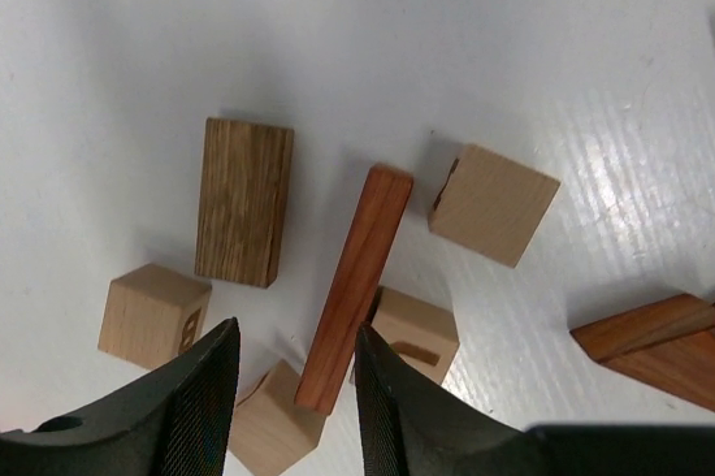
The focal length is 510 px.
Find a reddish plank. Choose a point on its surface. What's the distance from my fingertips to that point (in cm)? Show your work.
Where the fingertips would meet: pixel (295, 333), depth ≈ 14.9 cm
Reddish plank: pixel (388, 185), depth ≈ 16.0 cm
Ahead = object depth - fingertip depth = 16.0 - 14.9 = 1.1 cm
Right of the fingertips ≈ 2.9 cm
Down from the fingertips ≈ -4.5 cm
Total distance = √(ahead² + right² + down²) = √(1.1² + 2.9² + (-4.5)²) = 5.5 cm
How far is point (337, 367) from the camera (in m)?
0.178
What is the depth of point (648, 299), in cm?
18.1
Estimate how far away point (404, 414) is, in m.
0.083
